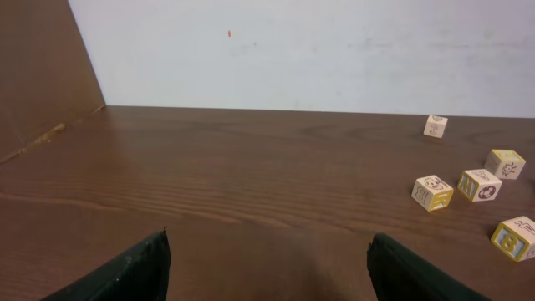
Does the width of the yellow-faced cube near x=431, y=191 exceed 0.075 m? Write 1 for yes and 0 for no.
0
